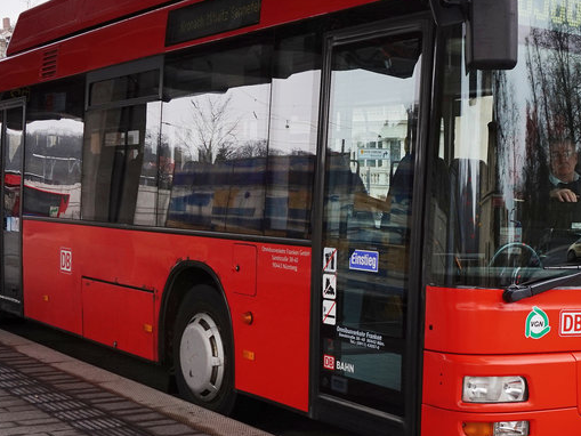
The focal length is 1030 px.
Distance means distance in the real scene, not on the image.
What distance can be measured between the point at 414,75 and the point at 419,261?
95 cm

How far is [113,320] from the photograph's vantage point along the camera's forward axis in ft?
28.3

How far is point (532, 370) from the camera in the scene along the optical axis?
16.3 feet

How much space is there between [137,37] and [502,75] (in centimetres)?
413

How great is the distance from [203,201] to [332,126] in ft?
5.20

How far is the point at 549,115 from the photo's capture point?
506 centimetres

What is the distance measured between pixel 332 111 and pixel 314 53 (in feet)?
1.41

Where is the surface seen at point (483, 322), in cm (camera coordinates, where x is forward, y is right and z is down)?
(489, 93, 50)

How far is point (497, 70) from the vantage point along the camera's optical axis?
4838 mm

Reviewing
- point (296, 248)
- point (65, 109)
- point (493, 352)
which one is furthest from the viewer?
point (65, 109)

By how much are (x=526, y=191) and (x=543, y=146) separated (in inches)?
9.6

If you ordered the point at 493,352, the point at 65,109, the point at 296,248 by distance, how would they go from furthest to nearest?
the point at 65,109 > the point at 296,248 > the point at 493,352

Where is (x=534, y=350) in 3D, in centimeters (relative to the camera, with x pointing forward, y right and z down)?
(499, 121, 66)

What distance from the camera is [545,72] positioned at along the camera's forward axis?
5.06 m

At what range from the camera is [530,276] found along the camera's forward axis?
498 centimetres

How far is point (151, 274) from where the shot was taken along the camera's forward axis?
7.90 meters

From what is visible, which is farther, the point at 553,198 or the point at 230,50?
the point at 230,50

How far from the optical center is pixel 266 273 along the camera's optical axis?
252 inches

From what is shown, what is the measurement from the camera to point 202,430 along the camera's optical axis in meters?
6.42

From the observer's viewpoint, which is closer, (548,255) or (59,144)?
(548,255)

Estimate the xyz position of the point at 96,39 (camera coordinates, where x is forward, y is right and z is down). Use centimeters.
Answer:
(909, -165, -152)

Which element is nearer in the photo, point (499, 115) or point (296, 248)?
point (499, 115)

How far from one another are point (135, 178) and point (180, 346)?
1.50 m
